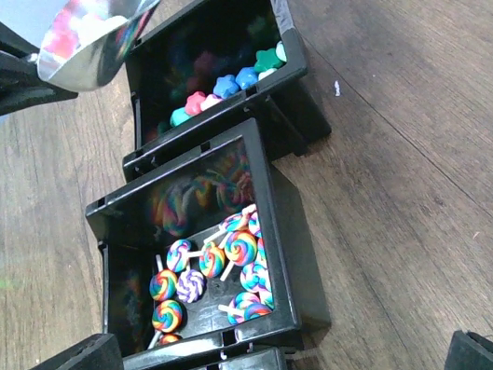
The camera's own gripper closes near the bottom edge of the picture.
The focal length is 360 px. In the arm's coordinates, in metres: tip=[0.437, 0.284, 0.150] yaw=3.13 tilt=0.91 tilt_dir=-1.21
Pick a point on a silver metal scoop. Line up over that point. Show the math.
Silver metal scoop: at (86, 28)
Going straight down, the gripper lands at: (381, 364)
Error right in the picture ≈ -0.139 m
Error up in the picture ≈ 0.193 m
Picture right, in the arm's axes = (cos(yaw), sin(yaw)) = (cos(3.13), sin(3.13)) = (-1.000, 0.012)
Picture up, in the arm's axes = (-sin(yaw), cos(yaw)) = (-0.012, -1.000)
Move = error right × picture right + error up × picture up = -0.139 × (-1.000, 0.012) + 0.193 × (-0.012, -1.000) = (0.137, -0.195) m
Goal = tip + move = (0.437, 0.284) + (0.137, -0.195) = (0.574, 0.089) m
Length of the move = √(0.137² + (-0.195)²) = 0.238 m
Lined up before the move (within 0.02 m)? 0.238 ≥ 0.02, so no
